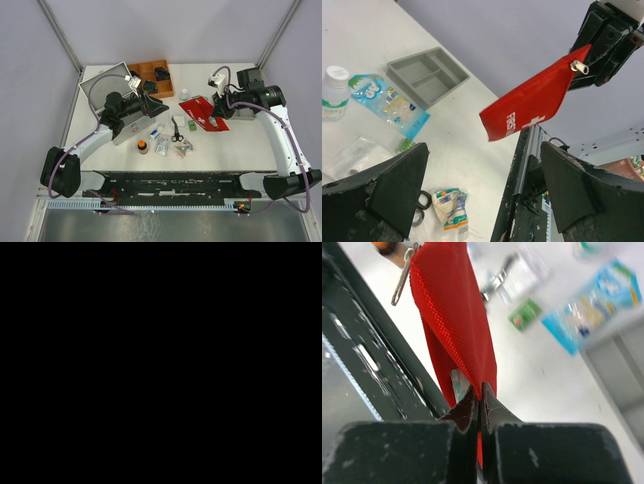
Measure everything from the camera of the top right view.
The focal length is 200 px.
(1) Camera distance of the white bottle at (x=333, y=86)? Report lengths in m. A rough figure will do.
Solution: 0.29 m
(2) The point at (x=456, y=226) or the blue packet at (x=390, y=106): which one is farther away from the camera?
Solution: the blue packet at (x=390, y=106)
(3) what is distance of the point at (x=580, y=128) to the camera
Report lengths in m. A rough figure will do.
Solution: 0.81 m
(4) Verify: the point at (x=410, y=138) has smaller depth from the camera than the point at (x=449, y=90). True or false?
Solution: true
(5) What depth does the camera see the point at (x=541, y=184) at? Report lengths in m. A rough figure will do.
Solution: 0.56 m
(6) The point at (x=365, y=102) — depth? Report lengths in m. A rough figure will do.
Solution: 0.40 m
